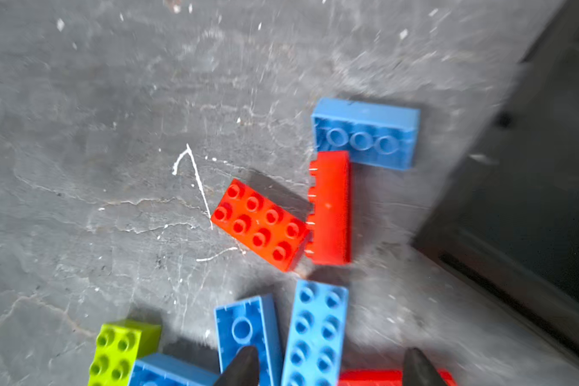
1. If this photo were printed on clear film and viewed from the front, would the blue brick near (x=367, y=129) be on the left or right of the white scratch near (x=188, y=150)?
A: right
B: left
A: right
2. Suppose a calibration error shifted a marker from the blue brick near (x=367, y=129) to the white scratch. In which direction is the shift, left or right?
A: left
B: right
A: left
